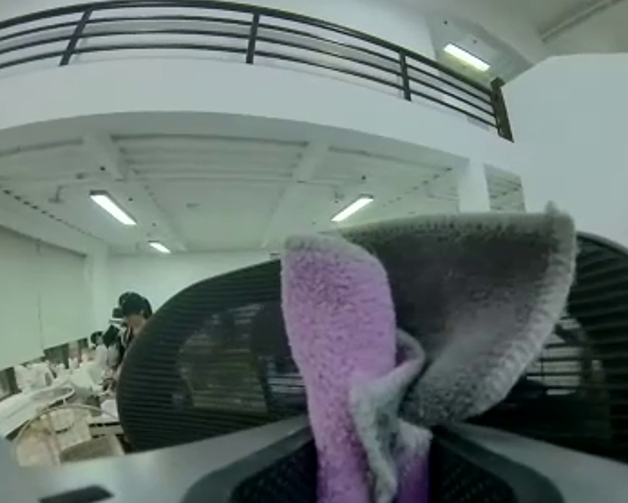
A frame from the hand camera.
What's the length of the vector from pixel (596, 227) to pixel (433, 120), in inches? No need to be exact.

69 inches

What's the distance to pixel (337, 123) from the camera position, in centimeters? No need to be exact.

186 centimeters

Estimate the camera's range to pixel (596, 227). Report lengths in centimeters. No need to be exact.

157 centimeters

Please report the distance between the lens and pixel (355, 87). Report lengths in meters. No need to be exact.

1.92 meters

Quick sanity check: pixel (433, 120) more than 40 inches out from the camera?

yes

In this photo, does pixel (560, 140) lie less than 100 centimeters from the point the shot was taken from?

no

